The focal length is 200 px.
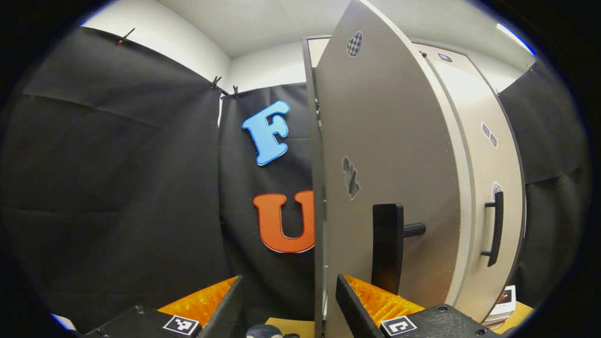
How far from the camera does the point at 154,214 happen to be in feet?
1.771

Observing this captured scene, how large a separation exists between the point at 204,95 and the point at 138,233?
78.5 cm

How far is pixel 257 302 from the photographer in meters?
0.780

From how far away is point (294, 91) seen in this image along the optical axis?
102.4 centimetres

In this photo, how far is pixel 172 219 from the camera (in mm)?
606

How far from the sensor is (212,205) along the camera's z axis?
0.844m

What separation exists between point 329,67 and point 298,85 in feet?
2.599

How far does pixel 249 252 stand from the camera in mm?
851

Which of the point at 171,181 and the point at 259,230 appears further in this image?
the point at 259,230

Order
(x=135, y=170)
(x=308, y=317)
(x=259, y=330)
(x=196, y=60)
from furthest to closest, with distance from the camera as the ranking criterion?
(x=196, y=60)
(x=308, y=317)
(x=135, y=170)
(x=259, y=330)

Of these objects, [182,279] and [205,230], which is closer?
[182,279]

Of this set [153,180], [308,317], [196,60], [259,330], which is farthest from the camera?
[196,60]

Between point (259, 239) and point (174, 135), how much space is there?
0.661 m

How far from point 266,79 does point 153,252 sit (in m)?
1.519

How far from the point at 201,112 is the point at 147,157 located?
1.311ft

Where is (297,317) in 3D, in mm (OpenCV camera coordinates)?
(-5, 854, 730)

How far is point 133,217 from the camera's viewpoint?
45.6cm

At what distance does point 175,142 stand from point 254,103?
1.729 ft

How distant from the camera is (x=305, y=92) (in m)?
1.015

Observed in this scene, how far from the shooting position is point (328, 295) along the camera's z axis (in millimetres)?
281

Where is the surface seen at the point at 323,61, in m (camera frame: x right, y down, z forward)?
(0.048, -0.247, 0.342)

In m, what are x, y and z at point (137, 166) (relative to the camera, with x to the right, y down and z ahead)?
(-0.554, -0.030, 0.505)
